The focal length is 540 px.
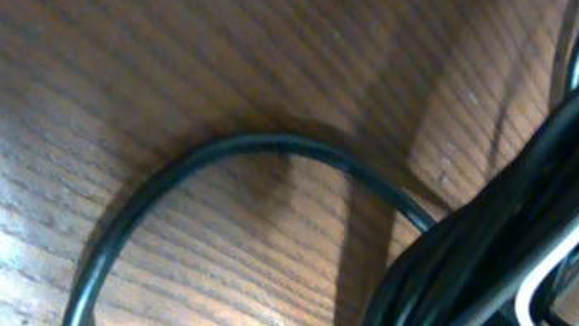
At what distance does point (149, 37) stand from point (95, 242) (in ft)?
0.133

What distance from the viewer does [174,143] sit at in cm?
10.4

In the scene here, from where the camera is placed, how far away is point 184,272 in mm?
118

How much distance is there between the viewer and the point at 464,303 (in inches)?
4.81

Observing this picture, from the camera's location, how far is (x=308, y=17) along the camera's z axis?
0.341ft

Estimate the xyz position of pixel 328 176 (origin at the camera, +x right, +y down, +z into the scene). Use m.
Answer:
(0.009, 0.003, 0.123)

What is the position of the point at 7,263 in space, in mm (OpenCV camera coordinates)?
(-50, 18, 101)

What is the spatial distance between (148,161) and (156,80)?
1.6cm

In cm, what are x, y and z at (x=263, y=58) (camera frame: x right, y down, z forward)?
(-0.4, -1.9, 10.4)

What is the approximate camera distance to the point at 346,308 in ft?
0.485

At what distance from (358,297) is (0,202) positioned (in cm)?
9.1

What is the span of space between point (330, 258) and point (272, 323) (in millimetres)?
22

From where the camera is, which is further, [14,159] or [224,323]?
[224,323]

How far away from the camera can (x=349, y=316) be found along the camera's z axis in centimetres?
15.0

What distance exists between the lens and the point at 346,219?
132 mm

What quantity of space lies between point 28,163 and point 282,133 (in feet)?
0.151

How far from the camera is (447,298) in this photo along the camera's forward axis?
4.67 inches

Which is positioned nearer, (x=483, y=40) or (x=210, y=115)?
(x=210, y=115)

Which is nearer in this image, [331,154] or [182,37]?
[182,37]

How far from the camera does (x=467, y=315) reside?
0.120 meters

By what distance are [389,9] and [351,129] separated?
27 mm
